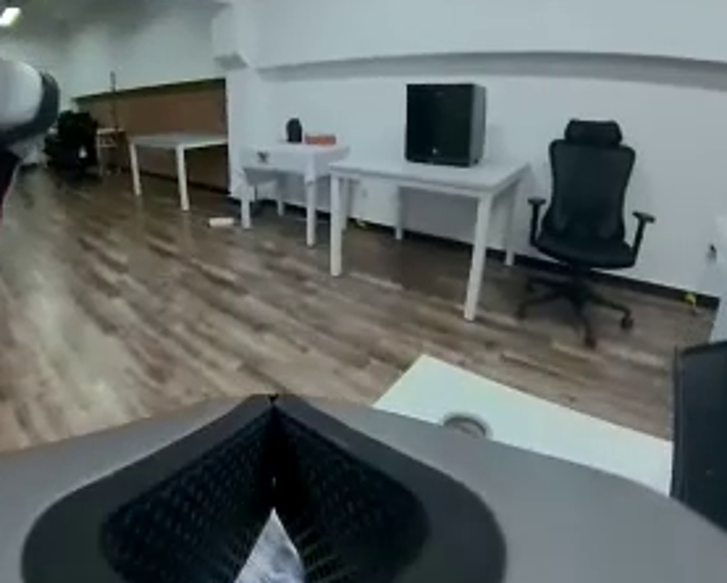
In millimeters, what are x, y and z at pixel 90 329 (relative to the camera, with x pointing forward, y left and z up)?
(1834, 1432, -267)

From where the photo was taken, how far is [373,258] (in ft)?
9.540

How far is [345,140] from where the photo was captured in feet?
10.683

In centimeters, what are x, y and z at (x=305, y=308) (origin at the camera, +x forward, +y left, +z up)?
(225.9, 32.2, -10.2)

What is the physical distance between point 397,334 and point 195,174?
368.4cm

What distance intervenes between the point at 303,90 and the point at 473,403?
134.45 inches

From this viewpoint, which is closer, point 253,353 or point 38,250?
point 253,353

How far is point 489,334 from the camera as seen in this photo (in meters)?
2.097

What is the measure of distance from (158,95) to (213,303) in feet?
12.302

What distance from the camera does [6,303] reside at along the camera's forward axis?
1.876 m

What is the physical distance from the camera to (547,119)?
2388 millimetres

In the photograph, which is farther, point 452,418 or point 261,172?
point 261,172

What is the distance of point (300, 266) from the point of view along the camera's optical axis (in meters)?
2.744

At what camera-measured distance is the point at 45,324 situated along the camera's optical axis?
1793 mm

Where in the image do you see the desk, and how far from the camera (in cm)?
(513, 418), 52.3 cm

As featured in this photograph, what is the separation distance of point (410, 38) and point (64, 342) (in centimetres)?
298.1

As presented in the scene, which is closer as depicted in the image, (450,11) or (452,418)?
(452,418)

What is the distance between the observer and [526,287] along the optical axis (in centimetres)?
255.9
